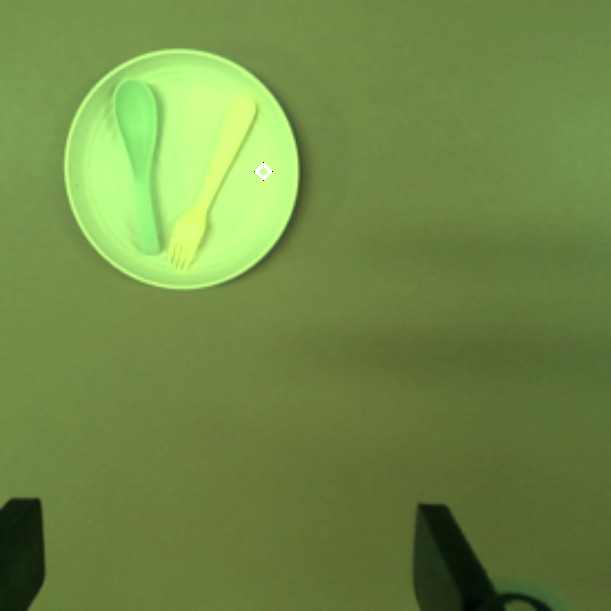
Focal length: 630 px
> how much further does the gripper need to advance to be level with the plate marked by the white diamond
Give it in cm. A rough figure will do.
40 cm.
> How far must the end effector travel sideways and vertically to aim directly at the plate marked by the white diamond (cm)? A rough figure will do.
0 cm to the right, 14 cm up.
